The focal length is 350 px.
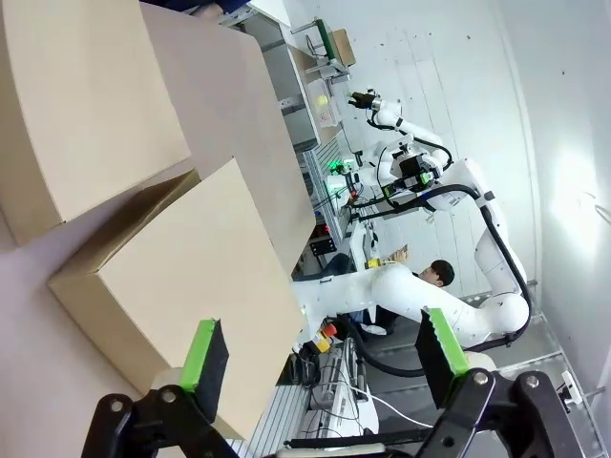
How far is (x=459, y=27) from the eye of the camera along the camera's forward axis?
264.4cm

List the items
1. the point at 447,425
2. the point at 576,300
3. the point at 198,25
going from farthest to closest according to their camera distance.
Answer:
the point at 576,300
the point at 198,25
the point at 447,425

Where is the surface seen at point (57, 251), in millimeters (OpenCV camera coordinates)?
(-225, 16, 258)

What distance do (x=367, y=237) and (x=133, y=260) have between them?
2275 millimetres

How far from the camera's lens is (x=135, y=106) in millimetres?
269

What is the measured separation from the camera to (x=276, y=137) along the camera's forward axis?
0.889m

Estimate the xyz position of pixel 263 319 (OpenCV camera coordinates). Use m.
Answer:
(-0.051, 0.104, 0.412)

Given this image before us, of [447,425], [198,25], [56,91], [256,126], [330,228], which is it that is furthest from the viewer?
[330,228]

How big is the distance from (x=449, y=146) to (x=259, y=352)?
3232mm

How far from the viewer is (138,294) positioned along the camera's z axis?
0.798 ft

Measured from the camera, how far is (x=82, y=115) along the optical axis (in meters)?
0.210

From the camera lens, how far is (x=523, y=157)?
2.953 metres

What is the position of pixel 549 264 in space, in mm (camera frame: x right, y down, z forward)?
(2615, 331, 3071)

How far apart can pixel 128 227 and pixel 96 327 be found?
93 mm

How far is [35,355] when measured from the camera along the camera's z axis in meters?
0.210

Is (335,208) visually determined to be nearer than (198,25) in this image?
No

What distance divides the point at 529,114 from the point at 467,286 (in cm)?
200.8

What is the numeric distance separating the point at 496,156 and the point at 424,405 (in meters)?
2.441

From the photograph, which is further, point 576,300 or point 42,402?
point 576,300

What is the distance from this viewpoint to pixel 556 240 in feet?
9.395

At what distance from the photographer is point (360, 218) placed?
95.26 inches

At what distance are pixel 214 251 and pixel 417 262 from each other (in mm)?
3552

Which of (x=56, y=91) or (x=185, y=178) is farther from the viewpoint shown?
(x=185, y=178)
